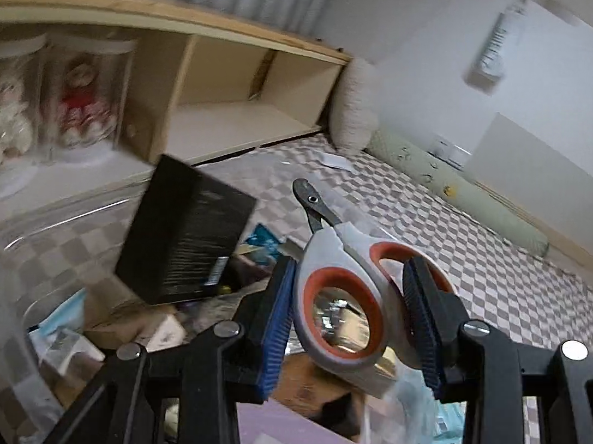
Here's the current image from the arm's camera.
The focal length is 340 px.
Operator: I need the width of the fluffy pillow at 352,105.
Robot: 154 mm
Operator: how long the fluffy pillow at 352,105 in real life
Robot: 340 mm
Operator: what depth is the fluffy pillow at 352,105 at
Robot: 1118 mm
